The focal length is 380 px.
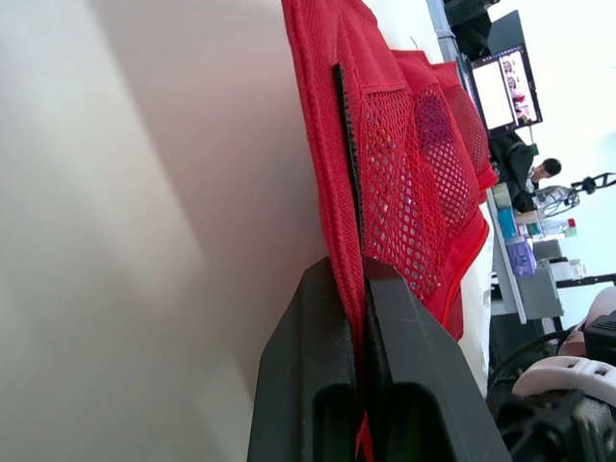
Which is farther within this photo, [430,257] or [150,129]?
[430,257]

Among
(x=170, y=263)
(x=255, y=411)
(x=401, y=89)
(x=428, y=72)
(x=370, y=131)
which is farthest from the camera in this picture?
(x=428, y=72)

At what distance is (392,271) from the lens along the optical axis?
73 millimetres

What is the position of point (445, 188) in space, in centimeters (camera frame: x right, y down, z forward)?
(6.9, -2.2, 19.1)

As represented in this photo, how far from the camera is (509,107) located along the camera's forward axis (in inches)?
45.43

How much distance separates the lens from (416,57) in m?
0.233

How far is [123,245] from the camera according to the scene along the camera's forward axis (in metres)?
0.075

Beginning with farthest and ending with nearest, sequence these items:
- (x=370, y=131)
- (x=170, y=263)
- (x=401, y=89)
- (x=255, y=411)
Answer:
(x=401, y=89) → (x=370, y=131) → (x=170, y=263) → (x=255, y=411)

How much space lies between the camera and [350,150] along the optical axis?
7.6 cm

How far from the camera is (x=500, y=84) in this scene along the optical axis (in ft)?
3.770

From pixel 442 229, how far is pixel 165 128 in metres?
0.131

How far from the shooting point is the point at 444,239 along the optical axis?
6.74 inches

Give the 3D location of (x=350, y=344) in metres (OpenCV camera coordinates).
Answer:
(0.007, 0.018, 0.061)

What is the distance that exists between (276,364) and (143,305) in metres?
0.033

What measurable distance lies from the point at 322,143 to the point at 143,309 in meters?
0.048

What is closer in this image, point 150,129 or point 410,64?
point 150,129

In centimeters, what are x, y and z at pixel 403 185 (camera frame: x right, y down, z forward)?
(3.5, -1.8, 14.2)

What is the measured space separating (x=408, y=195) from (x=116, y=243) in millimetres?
104

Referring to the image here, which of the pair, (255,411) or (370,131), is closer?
(255,411)

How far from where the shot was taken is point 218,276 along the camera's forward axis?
0.089 meters

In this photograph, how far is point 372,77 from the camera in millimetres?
137
